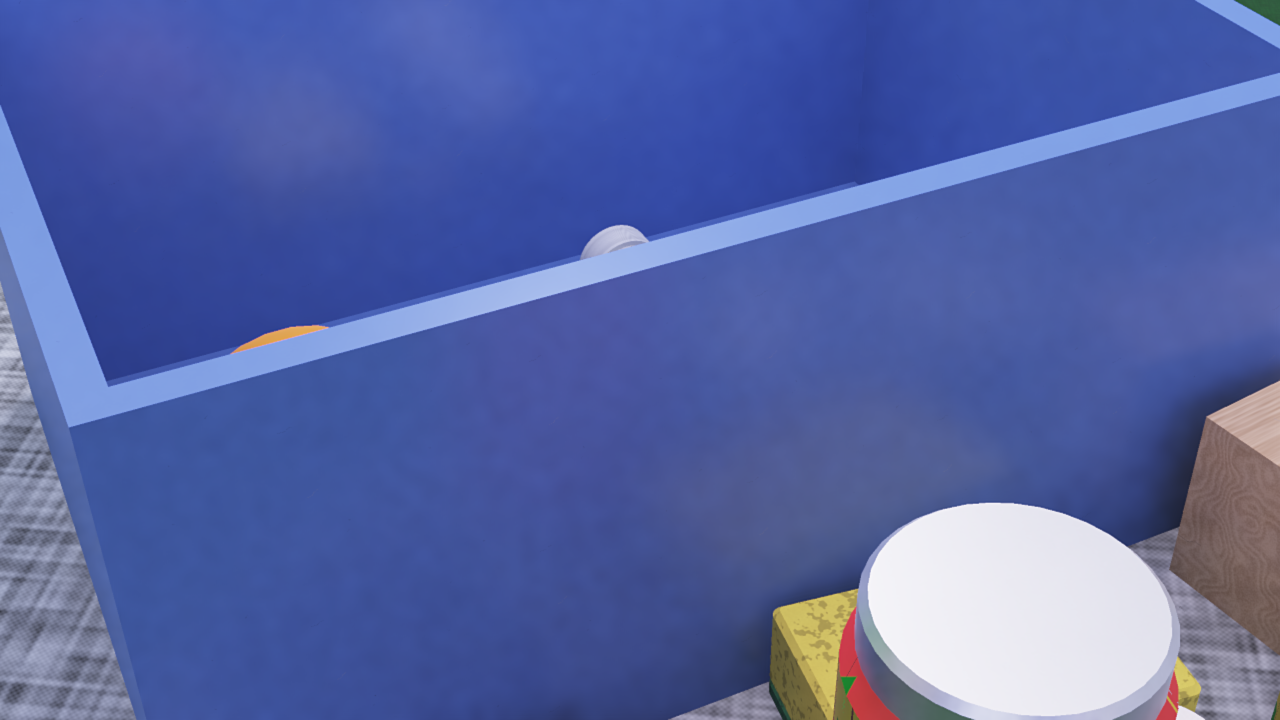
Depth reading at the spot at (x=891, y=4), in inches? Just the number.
28.2
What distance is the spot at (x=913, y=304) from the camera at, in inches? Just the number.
18.8
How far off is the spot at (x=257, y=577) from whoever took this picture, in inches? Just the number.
16.8
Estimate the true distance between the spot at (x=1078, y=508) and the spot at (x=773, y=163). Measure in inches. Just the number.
9.9
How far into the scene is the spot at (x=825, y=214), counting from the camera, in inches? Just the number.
17.6
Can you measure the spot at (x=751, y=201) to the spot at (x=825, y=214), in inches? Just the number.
12.6
